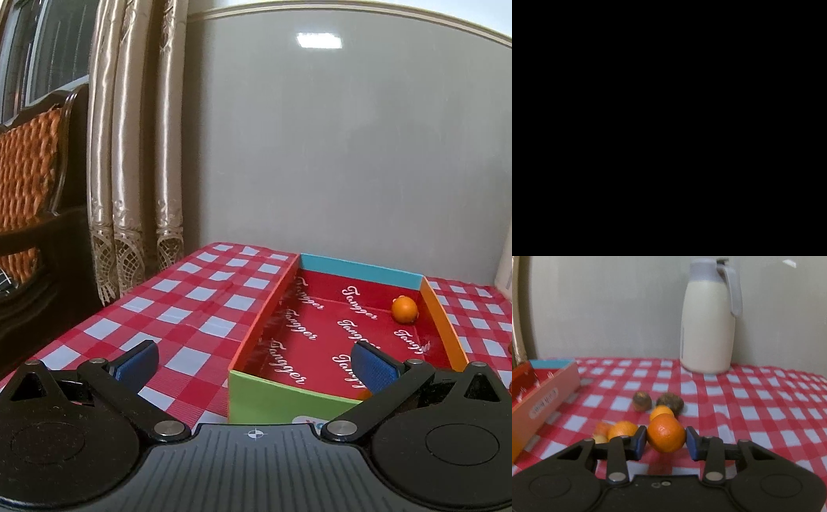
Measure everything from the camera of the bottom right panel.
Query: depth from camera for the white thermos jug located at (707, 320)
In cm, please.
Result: About 31.5 centimetres
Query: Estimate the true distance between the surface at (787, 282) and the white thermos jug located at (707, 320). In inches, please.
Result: About 13.9 inches
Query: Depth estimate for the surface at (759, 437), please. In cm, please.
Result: About 19.6 centimetres
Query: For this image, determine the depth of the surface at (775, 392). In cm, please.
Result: About 30.3 centimetres
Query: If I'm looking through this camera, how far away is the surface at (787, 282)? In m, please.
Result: About 0.342 metres
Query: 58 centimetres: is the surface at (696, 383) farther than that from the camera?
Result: No
